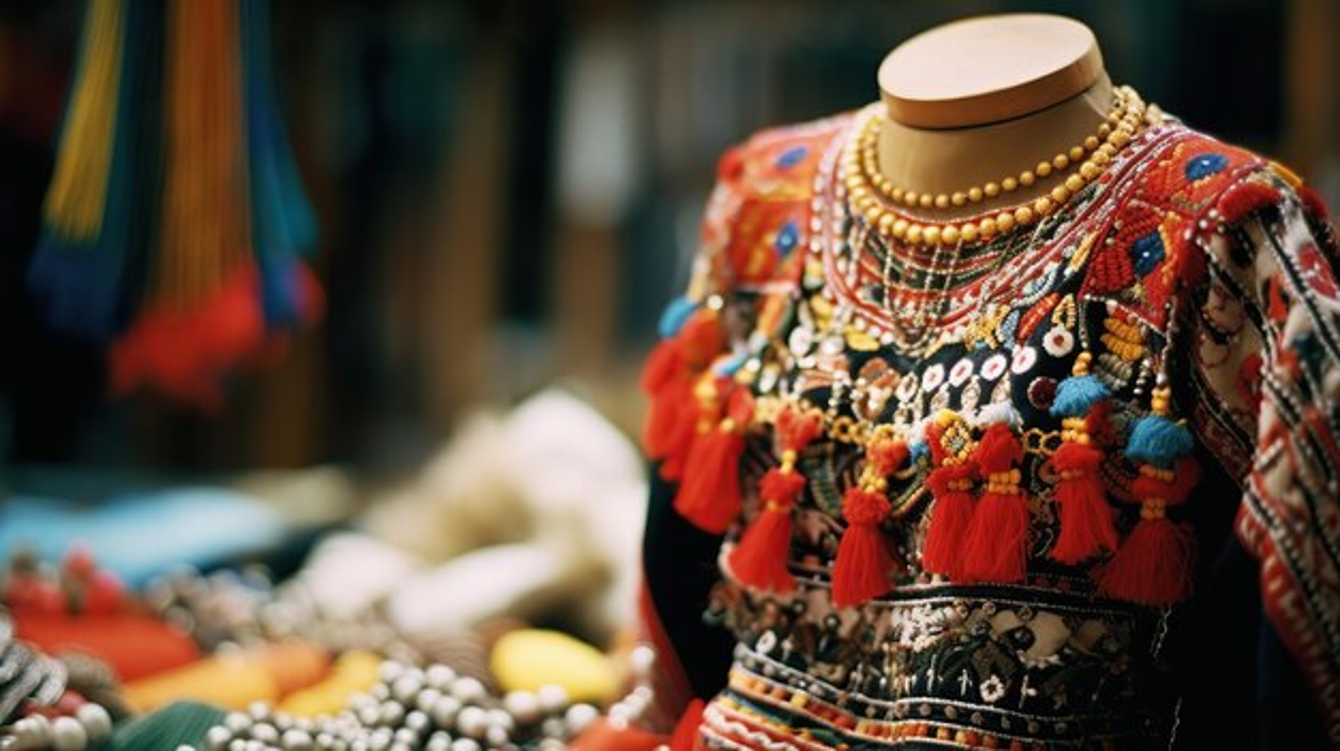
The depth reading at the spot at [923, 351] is 116.8 centimeters.
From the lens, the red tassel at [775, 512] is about 119.1 centimeters away.
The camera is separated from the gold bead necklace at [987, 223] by 115.3 centimeters.
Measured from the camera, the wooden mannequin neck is 115.3 centimeters away.
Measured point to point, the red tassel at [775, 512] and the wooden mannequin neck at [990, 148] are 20.8 centimeters apart.
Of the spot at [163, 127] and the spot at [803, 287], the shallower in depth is the spot at [803, 287].
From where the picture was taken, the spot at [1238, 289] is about 107.0 centimeters away.
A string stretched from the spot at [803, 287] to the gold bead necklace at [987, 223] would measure 11.9 centimeters.
